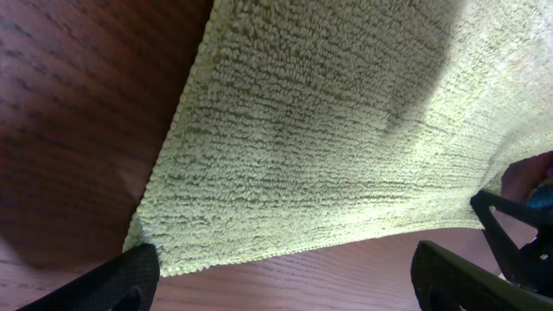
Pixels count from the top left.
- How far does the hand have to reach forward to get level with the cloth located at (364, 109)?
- 0.043 m
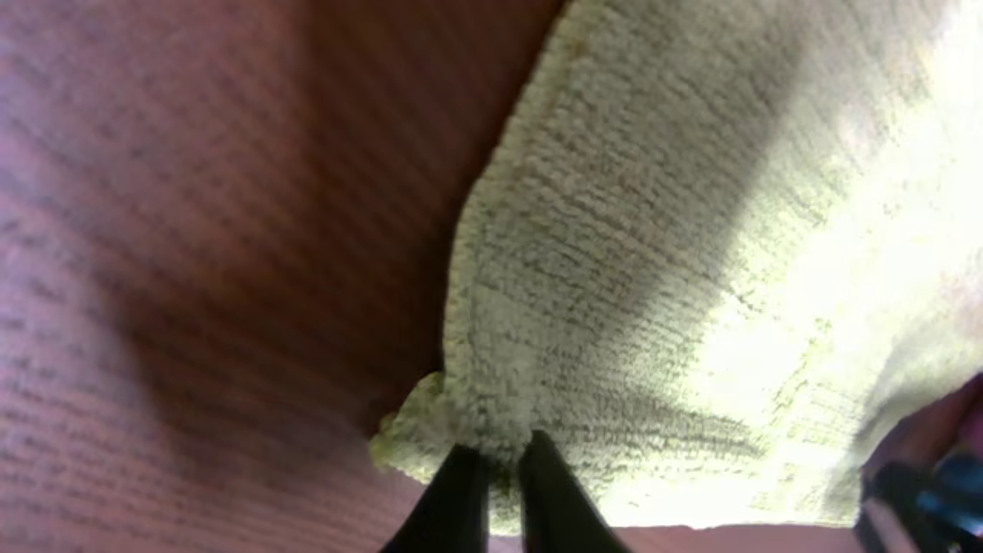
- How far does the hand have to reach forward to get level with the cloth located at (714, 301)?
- 0.038 m
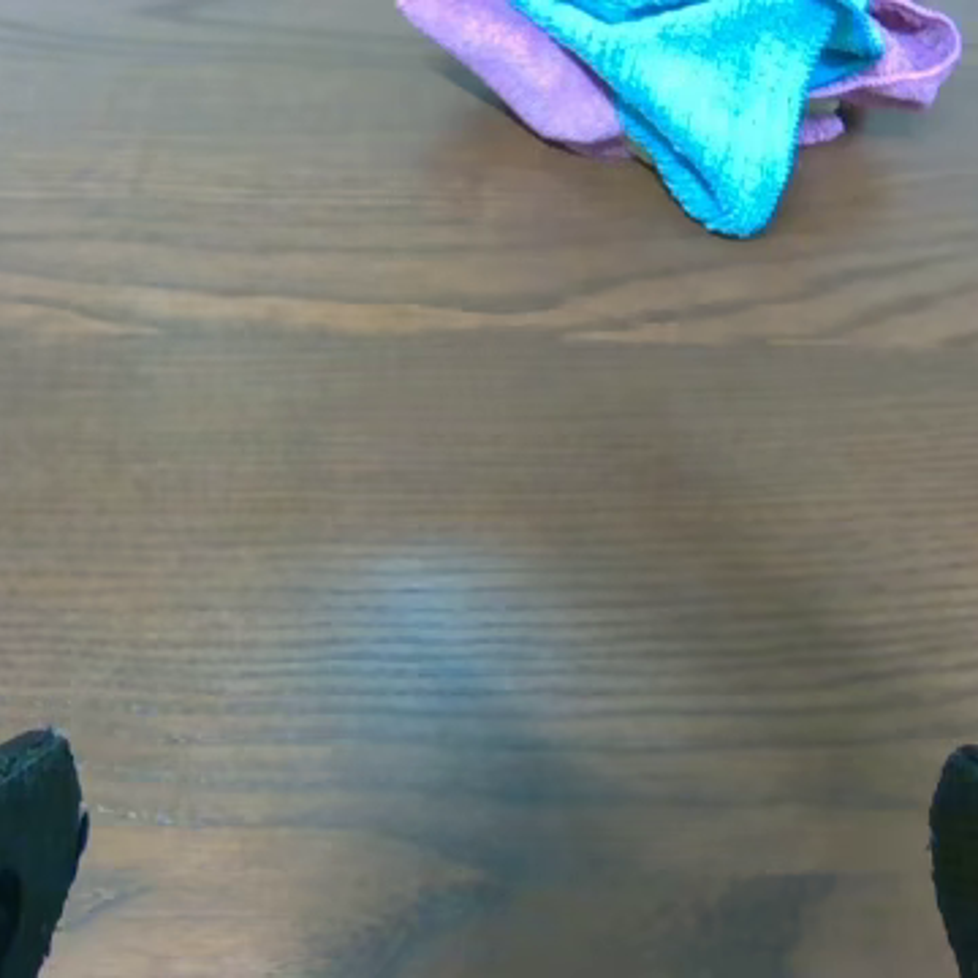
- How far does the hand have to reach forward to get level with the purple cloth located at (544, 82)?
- 0.328 m
